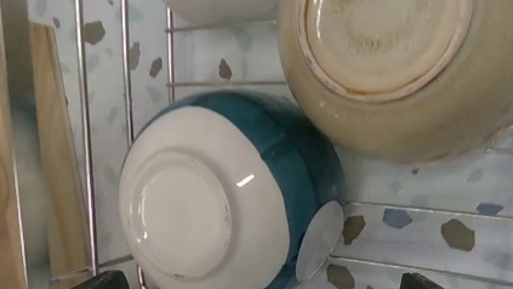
Prompt: Which direction of camera yaw, right or left, would take the beige bowl located at (422, 16) farther from the middle of the image?
A. left
B. right
Response: A.

Prompt: Sweeping sideways from the photo's centre, which direction gets you to the edge without ever passing the beige bowl located at (422, 16), left or right?
A. left
B. right
Response: A.

